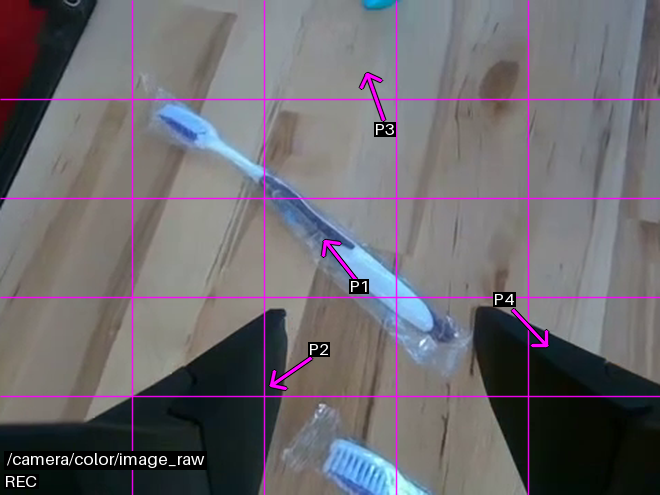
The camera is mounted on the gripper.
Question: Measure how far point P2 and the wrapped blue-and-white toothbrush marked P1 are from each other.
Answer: Taking depth into account, point P2 and the wrapped blue-and-white toothbrush marked P1 are 128 millimeters apart.

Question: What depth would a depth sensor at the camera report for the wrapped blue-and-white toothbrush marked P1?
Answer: From the viewpoint of this photo, the wrapped blue-and-white toothbrush marked P1 is 214 millimeters away.

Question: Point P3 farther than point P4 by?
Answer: Relative to the camera, point P3 is deeper than point P4 by 160 millimeters.

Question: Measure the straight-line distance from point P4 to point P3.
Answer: From point P4 to point P3 it is 196 millimeters.

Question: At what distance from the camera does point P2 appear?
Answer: The camera is separated from point P2 by 91 millimeters.

